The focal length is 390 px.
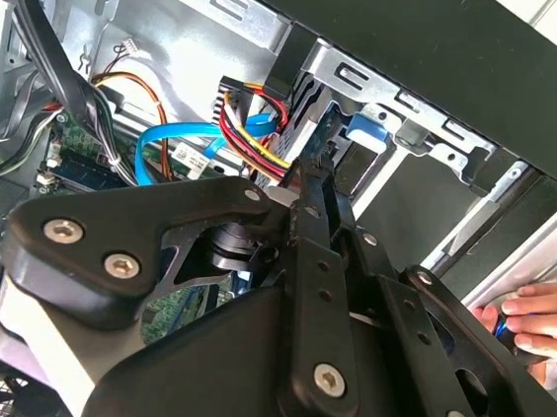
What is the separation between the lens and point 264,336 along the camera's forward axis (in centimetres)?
7.4

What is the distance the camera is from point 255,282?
0.365ft

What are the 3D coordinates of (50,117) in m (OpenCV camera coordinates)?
(-0.169, -0.068, 0.294)

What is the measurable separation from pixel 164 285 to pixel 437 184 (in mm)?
178

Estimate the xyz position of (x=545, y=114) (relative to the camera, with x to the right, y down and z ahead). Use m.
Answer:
(0.097, -0.034, 0.137)

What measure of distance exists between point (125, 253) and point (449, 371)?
0.067 m

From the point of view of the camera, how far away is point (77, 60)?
0.240 meters

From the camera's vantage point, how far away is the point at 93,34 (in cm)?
23.3

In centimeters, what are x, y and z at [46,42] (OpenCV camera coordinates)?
(-10.1, -7.2, 17.2)

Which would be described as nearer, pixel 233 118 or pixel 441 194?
pixel 233 118

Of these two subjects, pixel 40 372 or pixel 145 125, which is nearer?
pixel 40 372

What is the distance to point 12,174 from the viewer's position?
342 mm

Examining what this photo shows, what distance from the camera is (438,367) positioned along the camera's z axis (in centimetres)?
7.6

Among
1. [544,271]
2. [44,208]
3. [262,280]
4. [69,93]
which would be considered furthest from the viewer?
[544,271]

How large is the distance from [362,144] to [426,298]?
7.1 centimetres

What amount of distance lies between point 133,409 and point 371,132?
131 millimetres

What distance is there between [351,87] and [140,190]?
0.278 ft

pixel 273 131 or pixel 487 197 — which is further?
pixel 273 131

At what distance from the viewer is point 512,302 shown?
15.54 inches

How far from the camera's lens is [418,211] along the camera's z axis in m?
0.233

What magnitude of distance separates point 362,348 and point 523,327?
385mm

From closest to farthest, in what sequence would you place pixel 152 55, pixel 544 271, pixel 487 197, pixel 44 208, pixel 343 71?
pixel 44 208 → pixel 343 71 → pixel 487 197 → pixel 152 55 → pixel 544 271

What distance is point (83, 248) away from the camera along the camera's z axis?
69 mm
